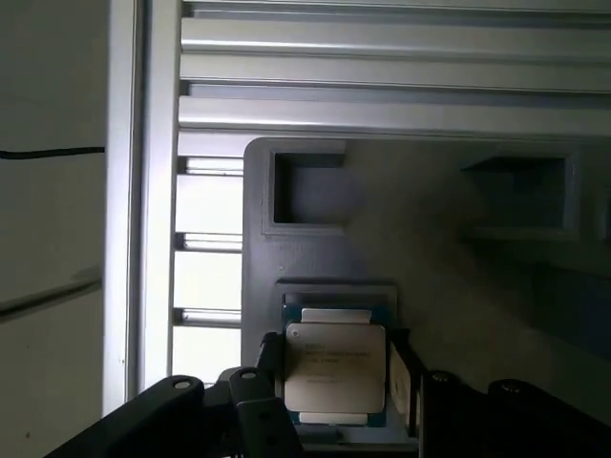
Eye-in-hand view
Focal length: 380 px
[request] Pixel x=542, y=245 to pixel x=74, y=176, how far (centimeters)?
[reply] 111.9 centimeters.
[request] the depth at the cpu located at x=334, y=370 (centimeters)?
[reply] 15.6 centimeters.
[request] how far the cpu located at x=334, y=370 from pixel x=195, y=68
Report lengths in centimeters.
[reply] 16.2 centimeters.
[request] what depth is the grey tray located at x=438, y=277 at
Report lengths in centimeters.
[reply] 18.8 centimeters.
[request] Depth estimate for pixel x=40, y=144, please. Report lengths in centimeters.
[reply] 100.9 centimeters.
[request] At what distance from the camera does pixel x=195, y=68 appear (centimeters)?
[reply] 19.3 centimeters.
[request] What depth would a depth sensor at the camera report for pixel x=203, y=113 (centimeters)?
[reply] 19.4 centimeters.
